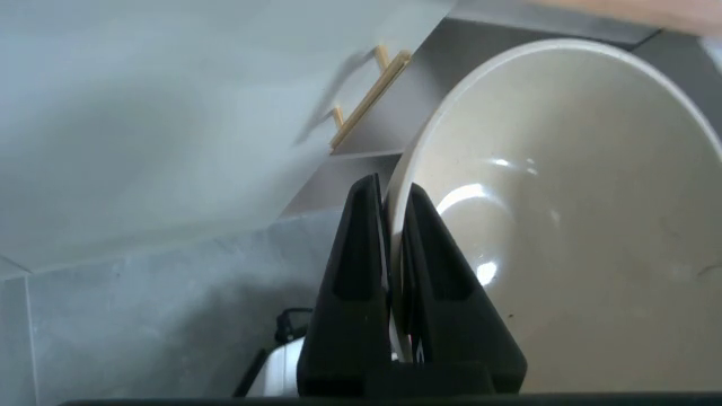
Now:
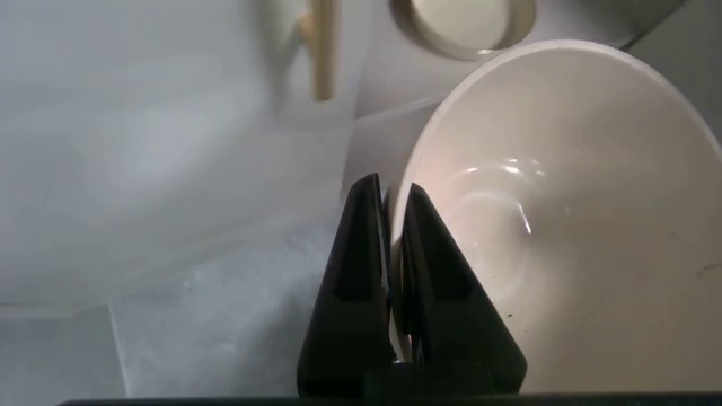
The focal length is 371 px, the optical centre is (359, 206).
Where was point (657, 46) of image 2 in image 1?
hidden
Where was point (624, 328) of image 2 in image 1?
hidden
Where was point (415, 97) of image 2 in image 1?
[359, 150]
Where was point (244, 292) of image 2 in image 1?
[171, 282]
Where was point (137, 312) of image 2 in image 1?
[57, 290]
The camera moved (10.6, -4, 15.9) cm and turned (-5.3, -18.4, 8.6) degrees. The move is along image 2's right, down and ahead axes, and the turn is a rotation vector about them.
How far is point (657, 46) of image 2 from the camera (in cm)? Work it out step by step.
In image 1: hidden, so can't triangulate
Estimated depth ≈ 41.7 cm
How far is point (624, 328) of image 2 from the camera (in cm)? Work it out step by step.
In image 1: hidden, so can't triangulate
Estimated depth ≈ 15.0 cm
